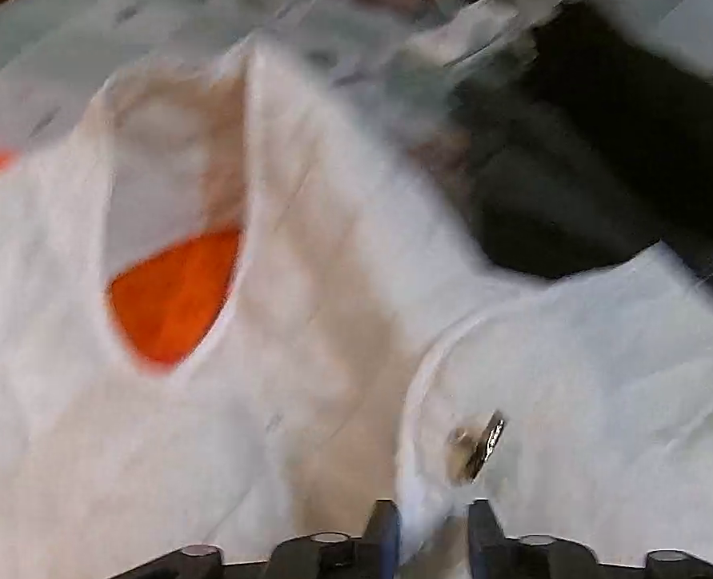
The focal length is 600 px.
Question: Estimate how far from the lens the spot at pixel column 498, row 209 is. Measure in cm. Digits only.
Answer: 36.5

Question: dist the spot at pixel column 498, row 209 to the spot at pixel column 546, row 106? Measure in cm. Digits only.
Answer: 7.2

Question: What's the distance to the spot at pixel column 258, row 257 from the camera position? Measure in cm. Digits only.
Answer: 26.9

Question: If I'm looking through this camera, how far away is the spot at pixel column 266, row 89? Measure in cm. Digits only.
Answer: 28.0

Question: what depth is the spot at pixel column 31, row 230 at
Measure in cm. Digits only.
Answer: 24.1

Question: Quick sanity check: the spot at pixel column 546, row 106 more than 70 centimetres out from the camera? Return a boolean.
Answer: false

